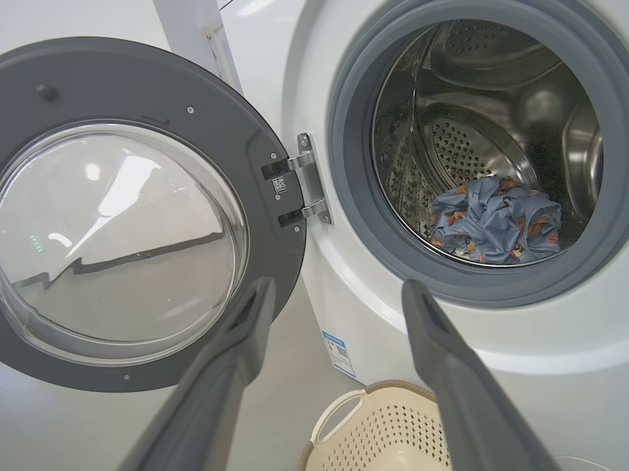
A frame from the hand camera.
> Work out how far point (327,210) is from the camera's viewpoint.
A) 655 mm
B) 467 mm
B)
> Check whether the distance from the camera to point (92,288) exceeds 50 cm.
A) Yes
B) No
B)
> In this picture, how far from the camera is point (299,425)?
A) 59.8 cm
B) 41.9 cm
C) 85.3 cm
A)
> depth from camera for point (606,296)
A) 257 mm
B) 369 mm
A)
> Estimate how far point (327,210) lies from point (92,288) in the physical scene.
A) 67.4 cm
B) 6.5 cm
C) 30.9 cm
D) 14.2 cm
C)
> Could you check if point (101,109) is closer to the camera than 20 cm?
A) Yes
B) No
B)
